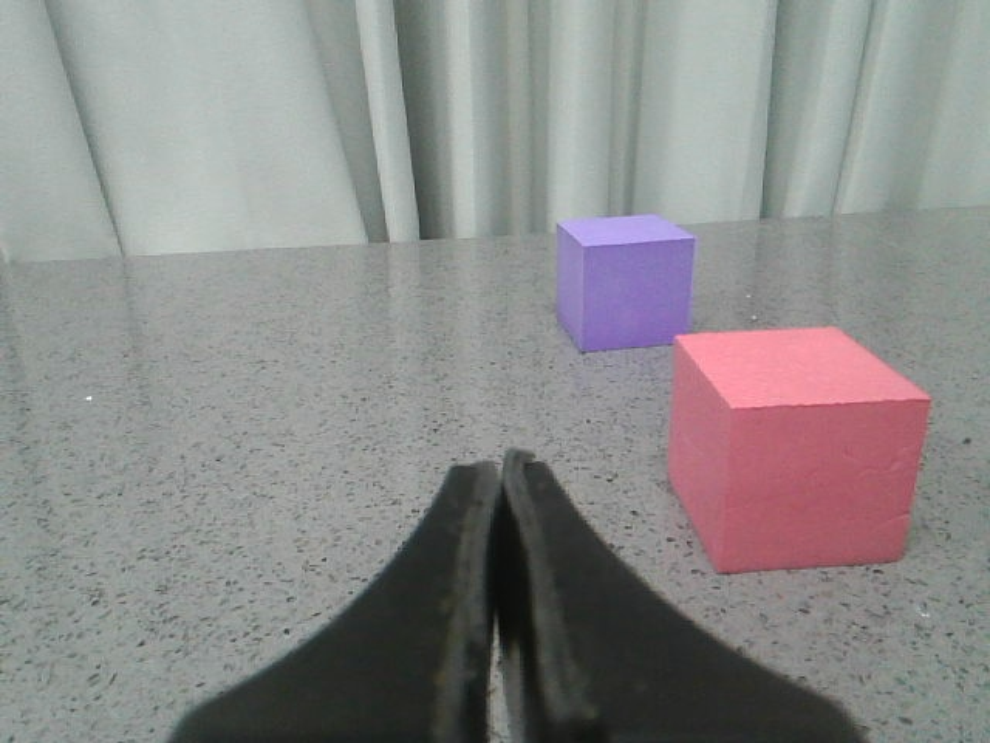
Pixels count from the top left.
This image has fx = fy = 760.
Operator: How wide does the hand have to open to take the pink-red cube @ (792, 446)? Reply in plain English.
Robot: Around 85 millimetres, I'd say.
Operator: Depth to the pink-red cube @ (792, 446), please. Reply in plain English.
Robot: That's 226 millimetres.
